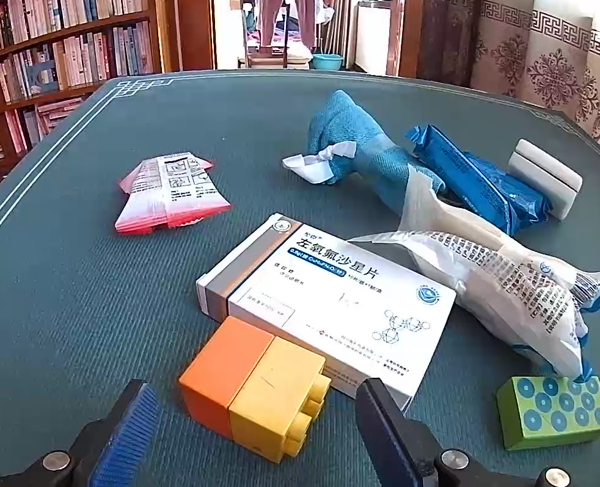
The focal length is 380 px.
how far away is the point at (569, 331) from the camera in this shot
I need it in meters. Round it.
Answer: 0.13 meters
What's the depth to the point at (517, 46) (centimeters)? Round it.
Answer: 74 centimeters
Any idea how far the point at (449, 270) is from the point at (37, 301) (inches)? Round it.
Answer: 8 inches
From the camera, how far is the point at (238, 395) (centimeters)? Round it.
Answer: 11 centimeters
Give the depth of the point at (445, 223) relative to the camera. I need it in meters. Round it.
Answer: 0.18 meters
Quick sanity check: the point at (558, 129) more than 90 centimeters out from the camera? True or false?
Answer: false
